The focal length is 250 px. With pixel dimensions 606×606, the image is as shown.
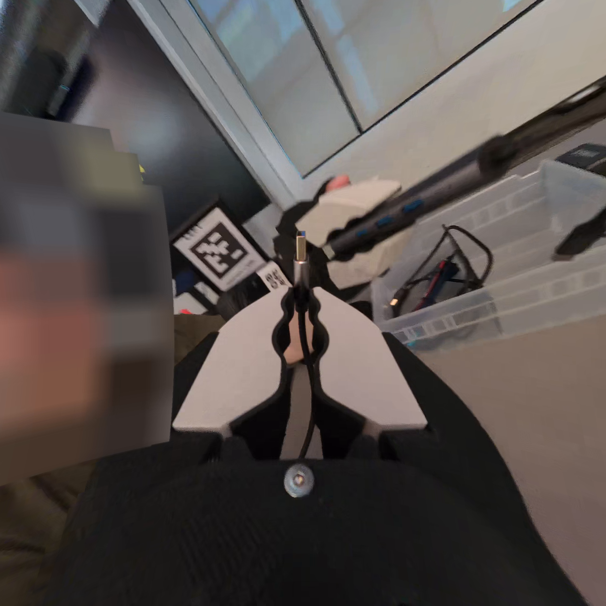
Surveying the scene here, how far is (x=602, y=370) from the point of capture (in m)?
0.244

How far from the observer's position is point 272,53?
2187 mm

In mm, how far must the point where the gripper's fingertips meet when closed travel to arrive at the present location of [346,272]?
70

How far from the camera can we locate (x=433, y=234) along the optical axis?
0.439 meters

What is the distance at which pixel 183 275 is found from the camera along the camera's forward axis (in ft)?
5.620

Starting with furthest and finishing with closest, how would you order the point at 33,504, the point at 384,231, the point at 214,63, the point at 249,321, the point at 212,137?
the point at 214,63 > the point at 212,137 > the point at 33,504 > the point at 384,231 > the point at 249,321

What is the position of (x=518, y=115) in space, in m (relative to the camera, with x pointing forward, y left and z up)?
(2.154, -1.822, 1.590)

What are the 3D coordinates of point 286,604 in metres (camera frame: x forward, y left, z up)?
(0.037, 0.002, -0.044)

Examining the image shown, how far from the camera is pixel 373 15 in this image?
6.497 feet

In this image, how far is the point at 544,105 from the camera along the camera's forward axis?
2095 millimetres

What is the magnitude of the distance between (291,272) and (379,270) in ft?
0.356

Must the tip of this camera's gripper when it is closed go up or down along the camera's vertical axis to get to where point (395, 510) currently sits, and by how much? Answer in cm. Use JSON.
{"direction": "down", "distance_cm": 4.5}

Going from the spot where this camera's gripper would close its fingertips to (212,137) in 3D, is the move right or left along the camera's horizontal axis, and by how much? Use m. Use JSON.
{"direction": "left", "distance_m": 0.443}

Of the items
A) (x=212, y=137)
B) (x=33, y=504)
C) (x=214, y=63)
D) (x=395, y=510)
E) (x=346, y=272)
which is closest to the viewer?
(x=395, y=510)

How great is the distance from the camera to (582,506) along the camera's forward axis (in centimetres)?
19.5

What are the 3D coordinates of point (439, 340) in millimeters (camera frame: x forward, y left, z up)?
(333, -179, -49)

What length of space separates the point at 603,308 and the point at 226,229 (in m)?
0.917

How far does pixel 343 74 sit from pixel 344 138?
1.531 feet

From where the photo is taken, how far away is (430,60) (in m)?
2.082

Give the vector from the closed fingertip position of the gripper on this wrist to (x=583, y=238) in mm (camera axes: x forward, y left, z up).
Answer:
(19, -182, 35)

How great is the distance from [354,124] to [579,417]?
2.817 meters

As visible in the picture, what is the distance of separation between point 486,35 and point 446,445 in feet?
10.313

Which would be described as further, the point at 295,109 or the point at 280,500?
the point at 295,109

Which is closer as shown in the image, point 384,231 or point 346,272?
point 384,231

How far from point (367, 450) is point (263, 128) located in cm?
299.0

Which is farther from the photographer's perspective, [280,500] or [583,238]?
[583,238]

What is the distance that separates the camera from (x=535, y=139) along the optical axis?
3.71 inches
